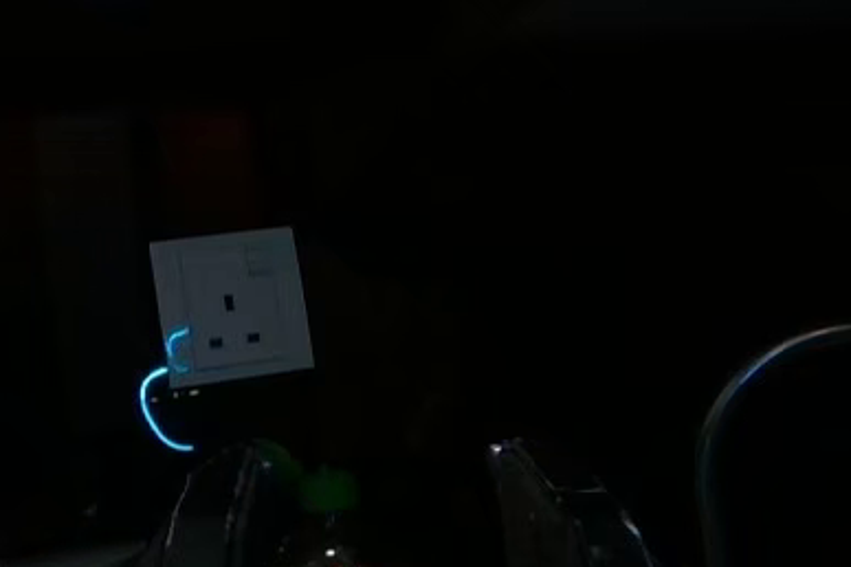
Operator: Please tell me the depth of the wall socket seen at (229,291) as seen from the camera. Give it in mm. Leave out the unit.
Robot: 513
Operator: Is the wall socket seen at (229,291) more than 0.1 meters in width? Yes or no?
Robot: No
